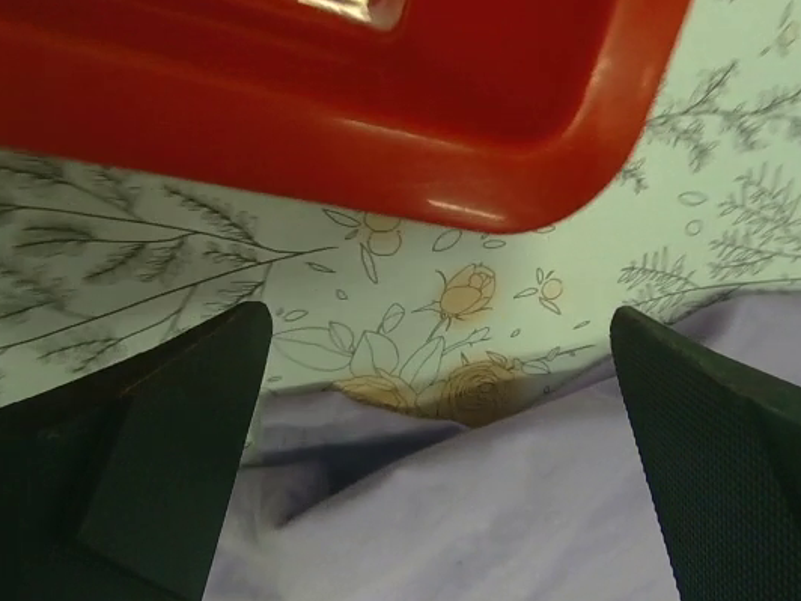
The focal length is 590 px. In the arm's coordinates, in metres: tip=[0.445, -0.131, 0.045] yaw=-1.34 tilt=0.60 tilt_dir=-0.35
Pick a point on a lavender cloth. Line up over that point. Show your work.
Lavender cloth: at (524, 508)
Spot straight below the gripper: (403, 274)
Offset right in the picture ~ 0.041 m
Offset up in the picture ~ -0.095 m
Picture right, in the arm's axes = (cos(yaw), sin(yaw)) = (cos(-1.34), sin(-1.34)) = (0.229, -0.973)
Picture up, in the arm's axes = (-sin(yaw), cos(yaw)) = (0.973, 0.229)
Move = offset right * picture right + offset up * picture up = 0.041 * (0.229, -0.973) + (-0.095) * (0.973, 0.229) = (-0.083, -0.062) m
New position = tip + move = (0.445, -0.131) + (-0.083, -0.062) = (0.362, -0.193) m
Distance to move = sqrt((-0.083)**2 + (-0.062)**2) = 0.104 m
Lined up to begin with (within 0.02 m)? 0.104 >= 0.02, so no
